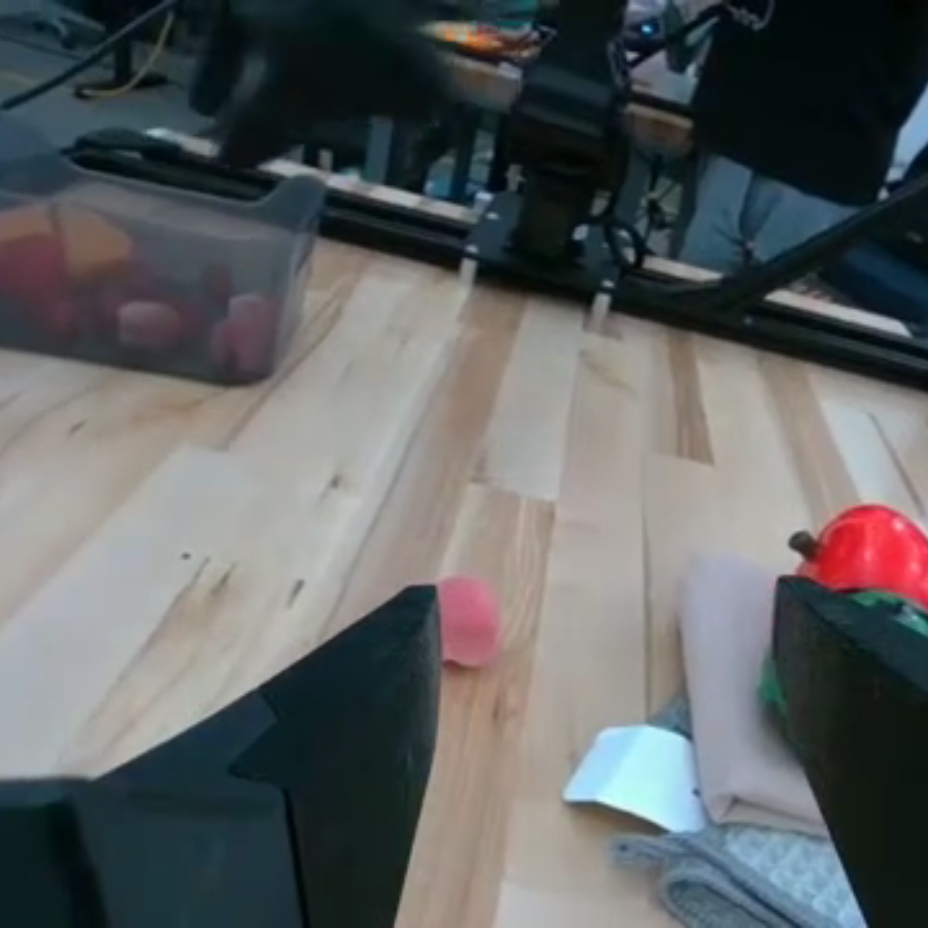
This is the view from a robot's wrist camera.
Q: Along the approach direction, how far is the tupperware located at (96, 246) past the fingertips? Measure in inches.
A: Approximately 12.0 inches.
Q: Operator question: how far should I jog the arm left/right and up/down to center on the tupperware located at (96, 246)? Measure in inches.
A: Shift 8.4 inches to the left and 0.9 inches up.
